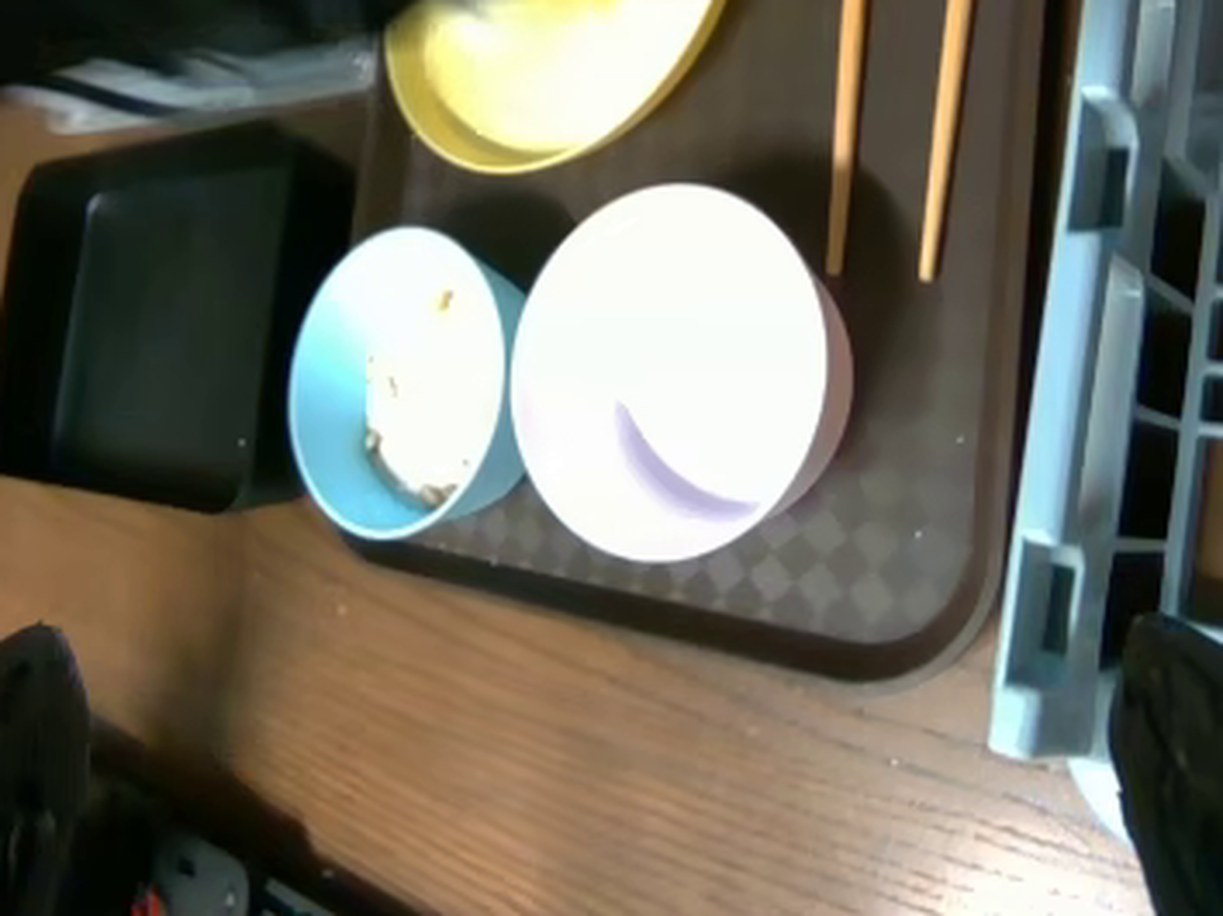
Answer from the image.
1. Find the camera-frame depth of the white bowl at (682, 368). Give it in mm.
393
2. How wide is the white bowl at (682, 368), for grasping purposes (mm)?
117
